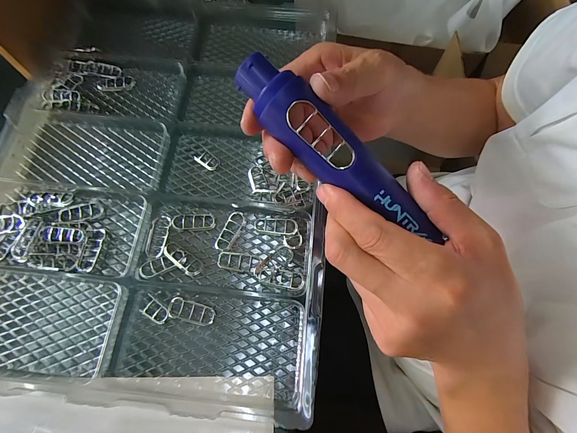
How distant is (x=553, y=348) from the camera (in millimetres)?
220

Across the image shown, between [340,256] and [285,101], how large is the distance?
9.7 cm

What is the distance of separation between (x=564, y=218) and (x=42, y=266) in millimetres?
527

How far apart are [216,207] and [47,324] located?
0.23 meters

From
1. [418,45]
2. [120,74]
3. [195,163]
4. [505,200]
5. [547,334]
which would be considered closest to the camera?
[547,334]

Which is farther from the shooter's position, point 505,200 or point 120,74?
point 120,74

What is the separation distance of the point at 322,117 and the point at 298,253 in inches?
7.96

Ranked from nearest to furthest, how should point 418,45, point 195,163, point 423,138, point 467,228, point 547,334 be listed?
point 467,228, point 547,334, point 423,138, point 195,163, point 418,45

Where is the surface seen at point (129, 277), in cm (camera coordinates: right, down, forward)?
(-18.0, 6.9, 32.1)

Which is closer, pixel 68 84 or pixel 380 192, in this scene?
pixel 380 192

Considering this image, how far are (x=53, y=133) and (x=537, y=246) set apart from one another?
0.58m

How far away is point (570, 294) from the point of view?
0.22m

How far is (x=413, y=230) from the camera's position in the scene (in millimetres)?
179

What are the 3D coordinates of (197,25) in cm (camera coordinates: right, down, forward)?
(-14.6, -30.6, 45.5)

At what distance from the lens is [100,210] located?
360 mm

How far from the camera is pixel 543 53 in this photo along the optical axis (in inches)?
11.32

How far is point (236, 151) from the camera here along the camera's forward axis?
390 millimetres

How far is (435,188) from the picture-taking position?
0.17 meters

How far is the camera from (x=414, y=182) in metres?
0.18

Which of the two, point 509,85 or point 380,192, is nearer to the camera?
point 380,192

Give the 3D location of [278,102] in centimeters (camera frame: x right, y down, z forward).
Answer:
(-0.6, -6.8, 16.8)

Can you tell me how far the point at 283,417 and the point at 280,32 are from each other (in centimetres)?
51.9

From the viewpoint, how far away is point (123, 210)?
14.25 inches
